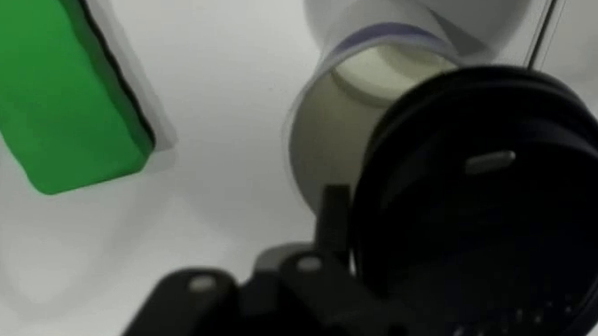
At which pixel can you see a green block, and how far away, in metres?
[35,69], 0.278 metres

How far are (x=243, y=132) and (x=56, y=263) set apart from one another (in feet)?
0.429

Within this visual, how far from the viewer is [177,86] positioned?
0.301 meters

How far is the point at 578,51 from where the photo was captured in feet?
0.917

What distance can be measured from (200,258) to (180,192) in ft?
0.136

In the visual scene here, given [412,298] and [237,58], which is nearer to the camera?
[412,298]

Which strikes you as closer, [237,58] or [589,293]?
[589,293]

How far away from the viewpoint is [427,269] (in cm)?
14.8

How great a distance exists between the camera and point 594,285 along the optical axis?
153 mm

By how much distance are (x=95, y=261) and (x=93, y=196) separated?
0.042 metres

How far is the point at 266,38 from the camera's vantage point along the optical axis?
286 mm

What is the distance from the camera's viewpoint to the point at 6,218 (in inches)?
13.62

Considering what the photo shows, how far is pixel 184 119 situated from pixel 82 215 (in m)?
0.080

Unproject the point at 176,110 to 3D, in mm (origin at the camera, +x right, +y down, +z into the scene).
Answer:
(-56, -27, 307)

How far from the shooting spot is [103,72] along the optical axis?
0.282m

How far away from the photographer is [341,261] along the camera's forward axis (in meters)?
0.126

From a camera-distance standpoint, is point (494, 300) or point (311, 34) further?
point (311, 34)

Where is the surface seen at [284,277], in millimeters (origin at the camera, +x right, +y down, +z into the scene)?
(-2, 20, 119)
